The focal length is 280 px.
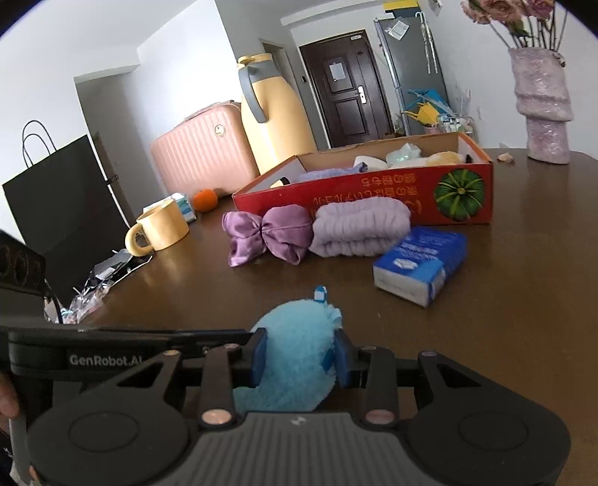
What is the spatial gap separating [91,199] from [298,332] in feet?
2.093

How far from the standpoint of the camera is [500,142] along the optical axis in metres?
1.081

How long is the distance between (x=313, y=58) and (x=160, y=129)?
2782 millimetres

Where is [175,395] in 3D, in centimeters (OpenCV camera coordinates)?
(-3.7, 3.8, 7.2)

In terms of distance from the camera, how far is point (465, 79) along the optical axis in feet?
4.509

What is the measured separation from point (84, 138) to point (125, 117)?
3702mm

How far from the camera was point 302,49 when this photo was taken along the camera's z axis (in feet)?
11.883

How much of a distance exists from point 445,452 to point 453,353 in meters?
0.131

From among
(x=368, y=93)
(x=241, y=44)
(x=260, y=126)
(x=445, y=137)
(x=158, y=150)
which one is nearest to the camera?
(x=445, y=137)

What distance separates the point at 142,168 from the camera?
11.154 feet

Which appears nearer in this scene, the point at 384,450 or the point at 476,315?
the point at 384,450

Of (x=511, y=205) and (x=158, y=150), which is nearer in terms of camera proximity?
(x=511, y=205)

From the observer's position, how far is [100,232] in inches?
20.71

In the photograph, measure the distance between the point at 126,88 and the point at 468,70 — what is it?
13.007 ft

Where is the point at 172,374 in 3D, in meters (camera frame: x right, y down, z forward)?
(-0.039, 0.032, 0.074)

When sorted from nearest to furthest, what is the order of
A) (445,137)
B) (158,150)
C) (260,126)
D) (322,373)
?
(322,373) < (445,137) < (260,126) < (158,150)

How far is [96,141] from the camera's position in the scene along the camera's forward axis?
331.4 cm

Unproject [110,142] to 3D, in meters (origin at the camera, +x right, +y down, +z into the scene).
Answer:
(-2.972, -1.999, 3.279)

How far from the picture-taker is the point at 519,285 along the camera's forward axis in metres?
0.171

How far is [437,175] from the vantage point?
24.6 centimetres

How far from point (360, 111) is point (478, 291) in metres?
4.744

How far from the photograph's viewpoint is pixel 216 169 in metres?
0.643

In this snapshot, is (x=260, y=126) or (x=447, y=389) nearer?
(x=447, y=389)
